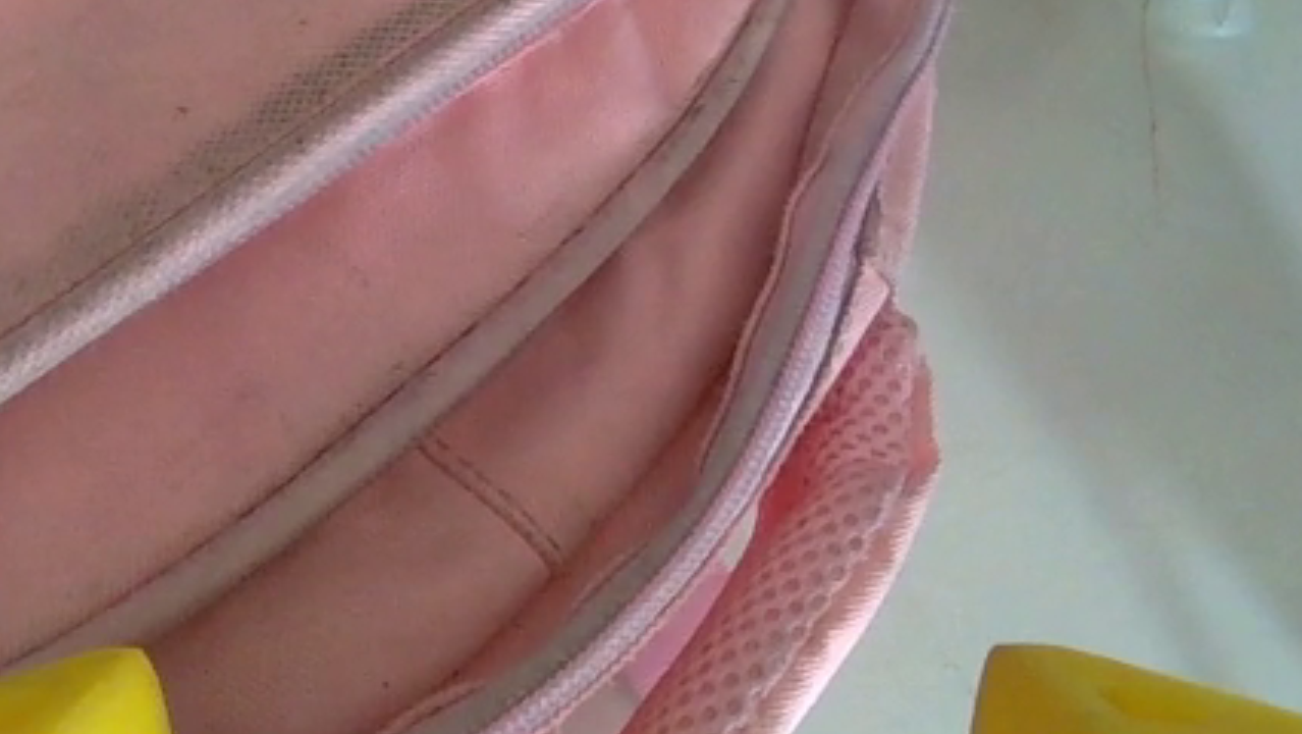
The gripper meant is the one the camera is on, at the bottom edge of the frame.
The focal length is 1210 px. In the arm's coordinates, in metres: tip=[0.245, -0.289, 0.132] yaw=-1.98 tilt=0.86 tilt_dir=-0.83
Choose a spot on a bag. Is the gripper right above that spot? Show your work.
Bag: pixel (252, 59)
Spot straight below the gripper: (371, 696)
Error right in the image ≈ -0.022 m
Error up in the image ≈ 0.069 m
Image right, in the arm's axes = (cos(yaw), sin(yaw)) = (cos(-1.98), sin(-1.98)) = (-0.398, -0.917)
Image up, in the arm's axes = (-sin(yaw), cos(yaw)) = (0.917, -0.398)
Move = error right × image right + error up × image up = -0.022 × (-0.398, -0.917) + 0.069 × (0.917, -0.398) = (0.072, -0.007) m
Goal = tip + move = (0.245, -0.289) + (0.072, -0.007) = (0.317, -0.296) m
Distance to move = √(0.072² + (-0.007)²) = 0.072 m
Lined up (within 0.02 m)? 0.072 ≥ 0.02, so no
